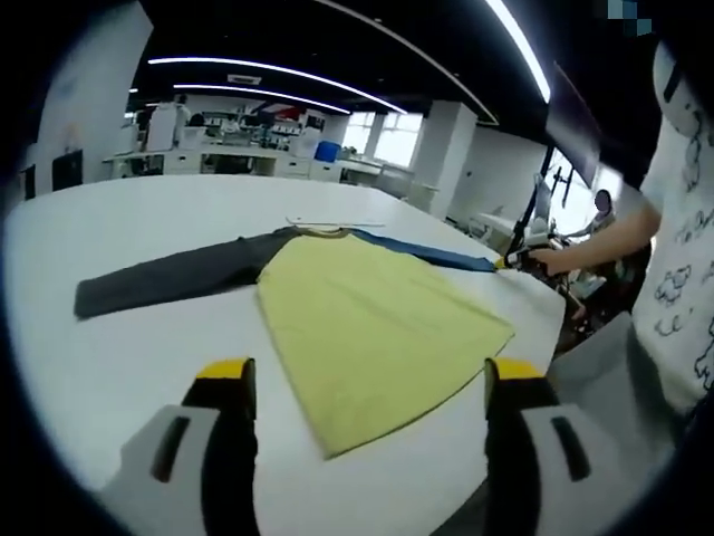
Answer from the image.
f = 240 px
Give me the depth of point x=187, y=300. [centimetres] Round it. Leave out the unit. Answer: 23
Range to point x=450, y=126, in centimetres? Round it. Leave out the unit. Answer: 388
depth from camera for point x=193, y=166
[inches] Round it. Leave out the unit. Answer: 64
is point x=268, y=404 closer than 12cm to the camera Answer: no
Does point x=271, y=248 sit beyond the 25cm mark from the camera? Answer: yes
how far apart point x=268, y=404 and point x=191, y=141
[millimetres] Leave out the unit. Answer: 2480
